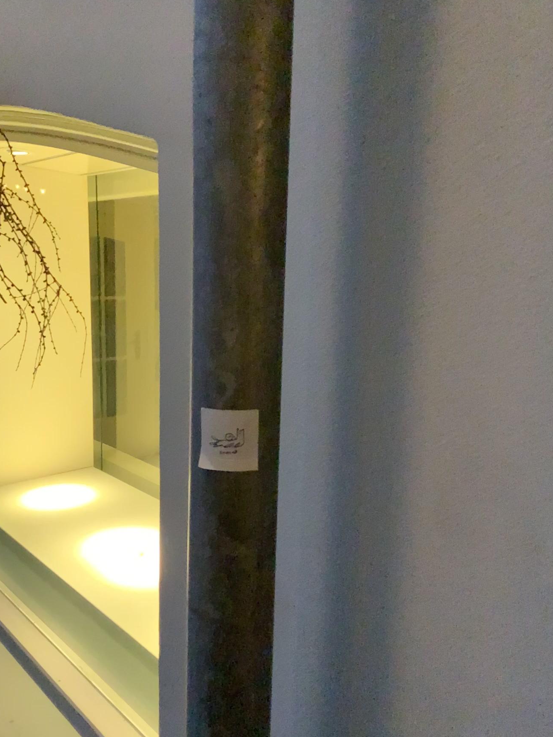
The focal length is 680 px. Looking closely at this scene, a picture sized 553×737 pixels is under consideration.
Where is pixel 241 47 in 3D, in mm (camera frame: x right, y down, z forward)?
(-25, -232, 488)

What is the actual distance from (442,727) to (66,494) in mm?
1809

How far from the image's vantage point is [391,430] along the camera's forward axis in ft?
1.97

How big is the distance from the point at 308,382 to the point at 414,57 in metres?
0.31

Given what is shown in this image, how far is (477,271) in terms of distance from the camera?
52cm

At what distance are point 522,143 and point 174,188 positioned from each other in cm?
47

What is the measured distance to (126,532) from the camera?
75.5 inches

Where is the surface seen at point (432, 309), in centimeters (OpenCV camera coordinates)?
(13, -5, 56)

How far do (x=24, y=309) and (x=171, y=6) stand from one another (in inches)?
23.4

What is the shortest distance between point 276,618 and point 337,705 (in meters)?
0.11

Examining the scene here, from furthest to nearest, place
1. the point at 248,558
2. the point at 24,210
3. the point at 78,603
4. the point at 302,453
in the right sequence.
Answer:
the point at 78,603 → the point at 24,210 → the point at 302,453 → the point at 248,558

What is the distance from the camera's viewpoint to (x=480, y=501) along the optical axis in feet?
1.77

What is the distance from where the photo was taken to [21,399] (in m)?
2.19

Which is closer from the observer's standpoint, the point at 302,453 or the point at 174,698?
the point at 302,453

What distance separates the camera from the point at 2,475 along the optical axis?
2.33m

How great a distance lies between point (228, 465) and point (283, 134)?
1.10 ft

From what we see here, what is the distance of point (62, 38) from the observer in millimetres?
1008

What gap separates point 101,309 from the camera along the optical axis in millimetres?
2222

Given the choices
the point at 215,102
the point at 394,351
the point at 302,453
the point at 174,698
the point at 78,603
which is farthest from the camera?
the point at 78,603

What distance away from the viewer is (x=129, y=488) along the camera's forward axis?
7.57ft

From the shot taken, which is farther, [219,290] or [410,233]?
[410,233]

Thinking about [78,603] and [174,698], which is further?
[78,603]

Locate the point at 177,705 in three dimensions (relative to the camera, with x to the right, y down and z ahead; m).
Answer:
(-0.13, 0.46, 0.93)
